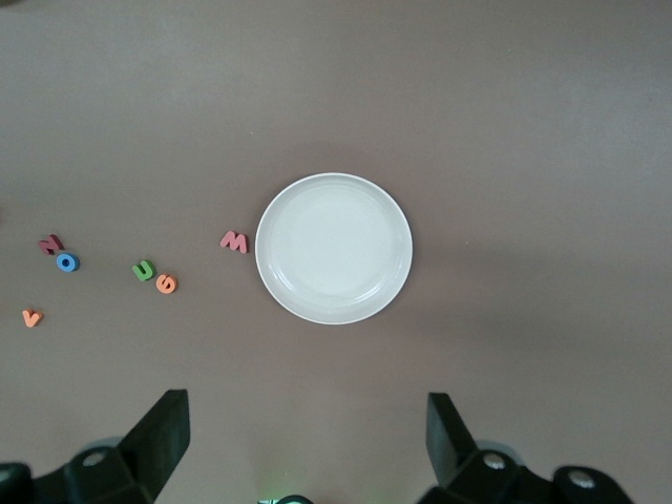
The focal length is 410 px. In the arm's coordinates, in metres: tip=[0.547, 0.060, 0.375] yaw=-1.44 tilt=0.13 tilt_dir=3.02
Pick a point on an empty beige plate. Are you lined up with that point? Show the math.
Empty beige plate: pixel (335, 248)
Spot straight below the gripper: (336, 230)
Error right in the picture ≈ -0.001 m
Error up in the picture ≈ -0.024 m
Picture right, in the arm's axes = (cos(yaw), sin(yaw)) = (cos(-1.44), sin(-1.44)) = (0.130, -0.991)
Picture up, in the arm's axes = (-sin(yaw), cos(yaw)) = (0.991, 0.130)
Move = error right × picture right + error up × picture up = -0.001 × (0.130, -0.991) + (-0.024) × (0.991, 0.130) = (-0.024, -0.002) m
New position = tip + move = (0.547, 0.060) + (-0.024, -0.002) = (0.523, 0.058) m
Length of the move = √((-0.024)² + (-0.002)²) = 0.024 m
Lined up (within 0.02 m)? 0.024 ≥ 0.02, so no
